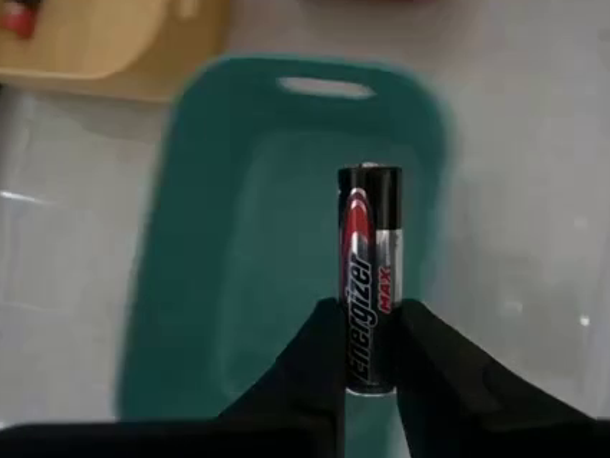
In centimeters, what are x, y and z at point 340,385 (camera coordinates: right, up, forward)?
(0.5, -2.4, 6.9)

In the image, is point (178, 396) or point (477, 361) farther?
point (178, 396)

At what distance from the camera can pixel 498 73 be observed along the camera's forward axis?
0.649ft

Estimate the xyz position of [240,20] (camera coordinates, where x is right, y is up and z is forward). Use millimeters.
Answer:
(-32, 103, 235)

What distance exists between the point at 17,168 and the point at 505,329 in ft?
0.882

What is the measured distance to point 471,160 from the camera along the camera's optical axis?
19.8cm

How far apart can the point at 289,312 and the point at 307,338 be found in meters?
0.131

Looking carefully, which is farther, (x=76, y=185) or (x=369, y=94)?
(x=76, y=185)

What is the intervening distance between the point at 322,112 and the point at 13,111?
0.191m

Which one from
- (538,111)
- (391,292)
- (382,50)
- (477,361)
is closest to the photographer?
(477,361)

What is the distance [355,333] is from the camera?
95mm

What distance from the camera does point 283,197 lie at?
0.714ft

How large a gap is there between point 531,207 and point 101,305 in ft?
0.705

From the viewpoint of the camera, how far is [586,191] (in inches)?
7.26

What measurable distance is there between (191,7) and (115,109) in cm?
8.6

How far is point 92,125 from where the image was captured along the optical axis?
0.837ft

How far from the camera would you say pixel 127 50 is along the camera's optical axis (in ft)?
0.823

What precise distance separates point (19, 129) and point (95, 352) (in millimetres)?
133

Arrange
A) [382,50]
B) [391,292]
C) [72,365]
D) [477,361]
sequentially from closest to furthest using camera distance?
[477,361] < [391,292] < [382,50] < [72,365]

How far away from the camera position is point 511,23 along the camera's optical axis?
198 mm

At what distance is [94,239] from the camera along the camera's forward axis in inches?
9.85

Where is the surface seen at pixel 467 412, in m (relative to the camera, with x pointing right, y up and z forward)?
(0.022, -0.024, 0.060)

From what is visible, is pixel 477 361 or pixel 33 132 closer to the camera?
pixel 477 361
